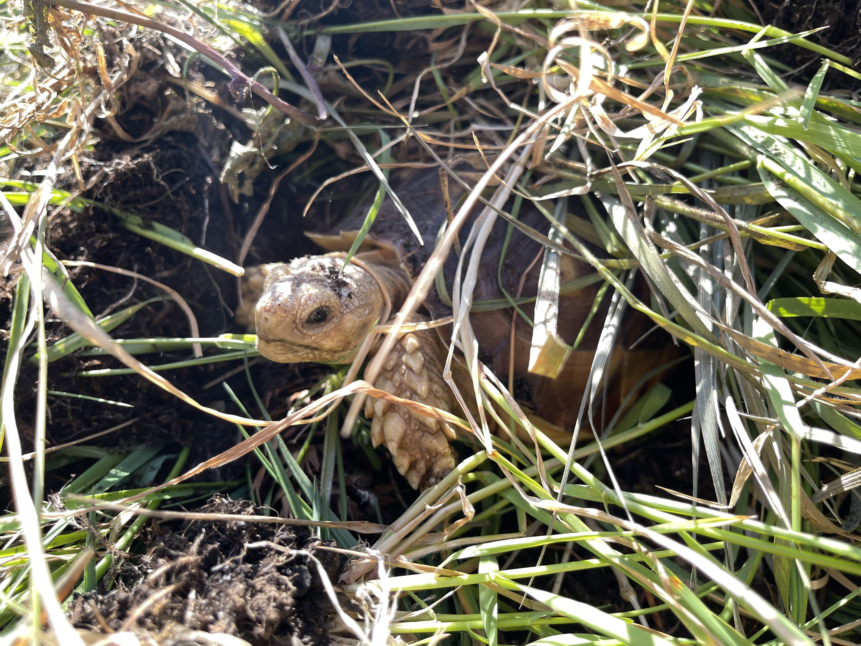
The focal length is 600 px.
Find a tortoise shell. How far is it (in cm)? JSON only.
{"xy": [513, 282], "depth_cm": 13.9}
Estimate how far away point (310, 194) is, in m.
0.16
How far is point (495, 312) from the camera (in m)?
0.14
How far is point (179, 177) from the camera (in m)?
0.14
